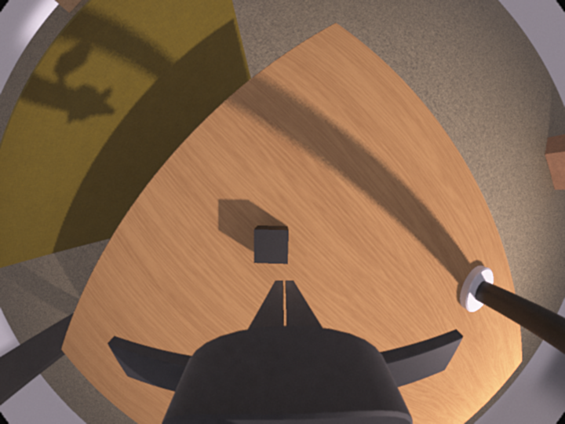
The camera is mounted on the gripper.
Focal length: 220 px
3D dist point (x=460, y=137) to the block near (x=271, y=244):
129.9 centimeters
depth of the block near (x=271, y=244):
23.3 centimeters
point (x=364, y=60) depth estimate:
25.7 centimeters
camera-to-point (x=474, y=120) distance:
87.4 centimeters
